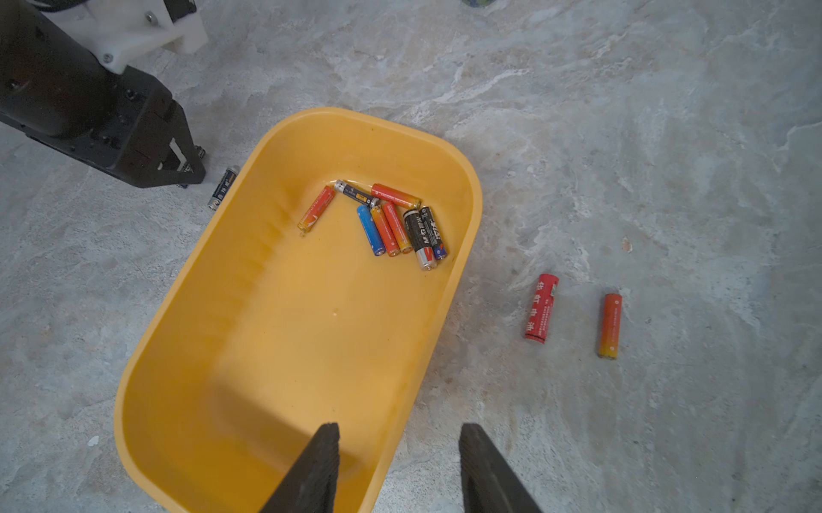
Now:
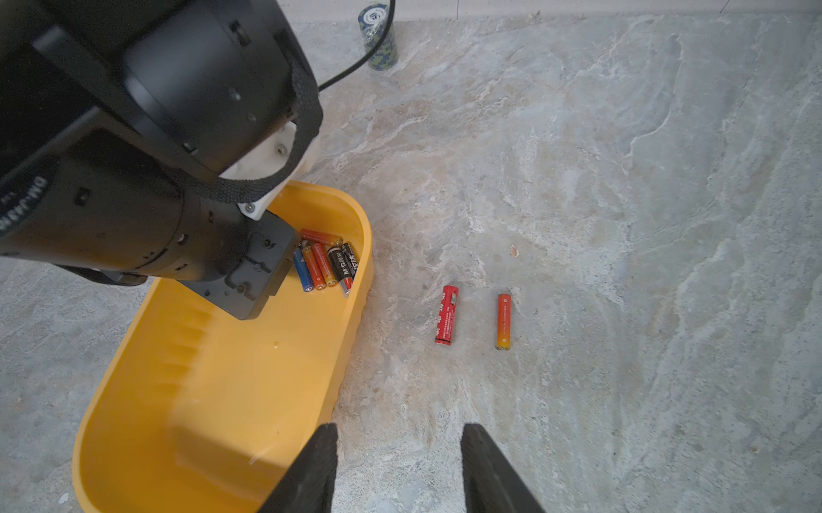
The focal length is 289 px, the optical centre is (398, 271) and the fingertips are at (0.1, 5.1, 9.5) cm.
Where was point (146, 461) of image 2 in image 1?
[188, 418]
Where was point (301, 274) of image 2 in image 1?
[370, 235]
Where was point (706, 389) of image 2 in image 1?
out of view
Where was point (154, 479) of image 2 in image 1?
[196, 440]
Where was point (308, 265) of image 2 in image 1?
[378, 226]
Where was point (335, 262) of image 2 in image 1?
[413, 227]
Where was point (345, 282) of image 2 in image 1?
[425, 252]
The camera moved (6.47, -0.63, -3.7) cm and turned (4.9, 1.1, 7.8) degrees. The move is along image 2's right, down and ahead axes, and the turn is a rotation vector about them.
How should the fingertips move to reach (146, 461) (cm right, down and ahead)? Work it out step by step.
Match in image 1: (188, 418)
Lens distortion: small
Corrected for the turn = (188, 418) rotated by (-4.9, -1.1, -7.8) degrees = (193, 483)
Parallax in x = 193 - 146 = 47 px
Pixels from centre = 193 - 398 = -205 px
Depth = (focal length × move right - pixels from centre × move ahead) / parallax = (289 × 6.47 - (-205) × (-3.7)) / 47 = (1869.83 - 758.5) / 47 = 1111.33 / 47 = 23.6 cm
Right of the camera ≈ -20.6 cm
Down from the camera ≈ 14.5 cm
From the fingertips = (right, down, depth) - fingertips = (-20.6, 14.5, 23.6) - (0.1, 5.1, 9.5) = (-20.7, 9.4, 14.1) cm
Between the fingers? no
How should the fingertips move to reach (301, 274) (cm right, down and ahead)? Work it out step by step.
Match in image 1: (370, 235)
Lens distortion: small
Corrected for the turn = (370, 235) rotated by (-4.9, -1.1, -7.8) degrees = (362, 264)
Parallax in x = 362 - 301 = 61 px
Pixels from centre = 362 - 398 = -36 px
Depth = (focal length × move right - pixels from centre × move ahead) / parallax = (289 × 6.47 - (-36) × (-3.7)) / 61 = (1869.83 - 133.2) / 61 = 1736.63 / 61 = 28.5 cm
Right of the camera = (x - centre x) × depth / focal length = (301 - 398) × 28.5 / 289 = -9.6 cm
Down from the camera = (y - centre y) × depth / focal length = (274 - 271) × 28.5 / 289 = 0.3 cm
From the fingertips = (right, down, depth) - fingertips = (-9.6, 0.3, 28.5) - (0.1, 5.1, 9.5) = (-9.7, -4.8, 19.0) cm
Between the fingers? no
